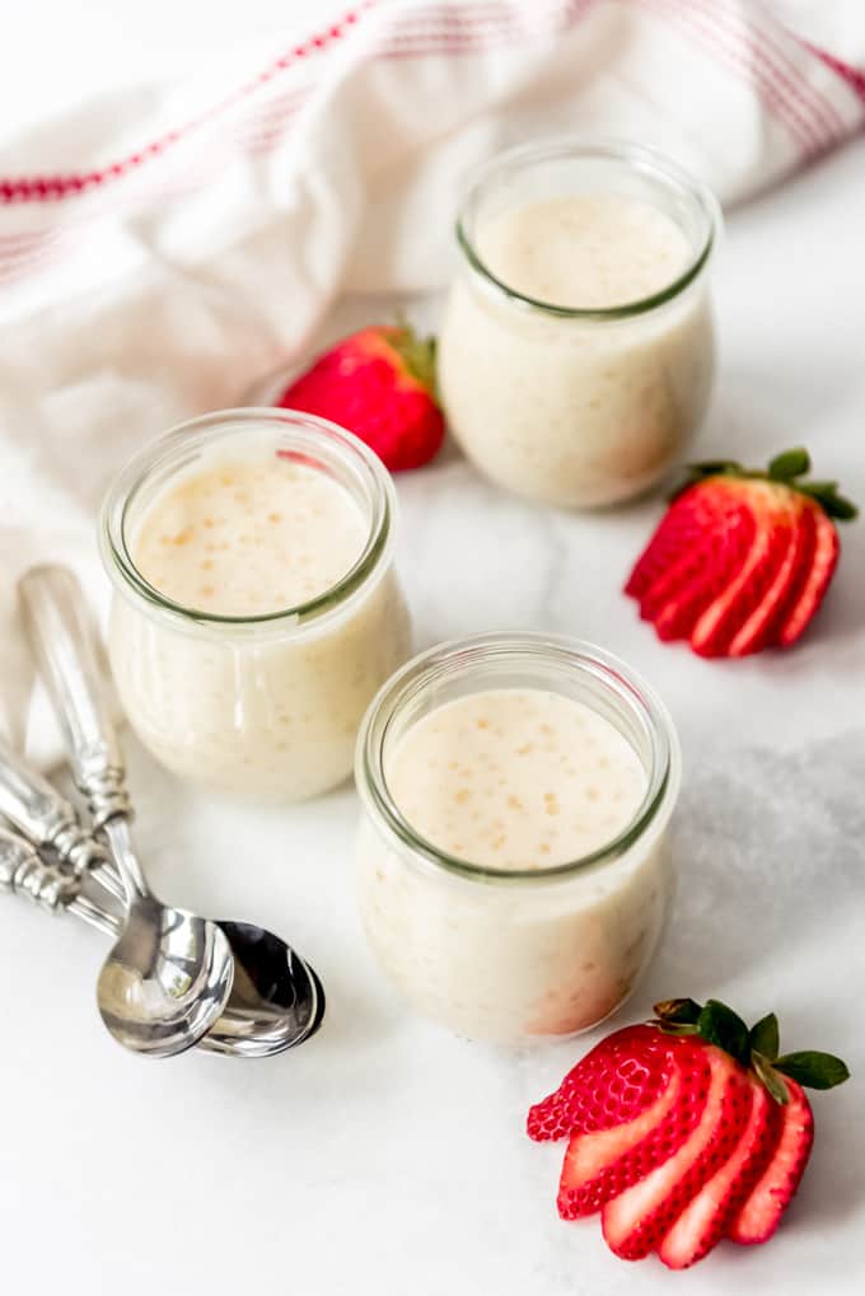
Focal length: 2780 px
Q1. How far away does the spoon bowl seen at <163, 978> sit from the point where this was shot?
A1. approximately 63.6 cm

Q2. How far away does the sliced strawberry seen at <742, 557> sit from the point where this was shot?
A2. approximately 69.9 cm

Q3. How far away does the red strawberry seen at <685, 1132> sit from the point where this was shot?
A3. approximately 58.8 cm

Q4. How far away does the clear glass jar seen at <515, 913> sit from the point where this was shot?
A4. approximately 59.7 cm

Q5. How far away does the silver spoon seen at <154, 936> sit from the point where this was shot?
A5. approximately 64.1 cm

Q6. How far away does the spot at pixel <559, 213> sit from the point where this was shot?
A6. approximately 74.4 cm

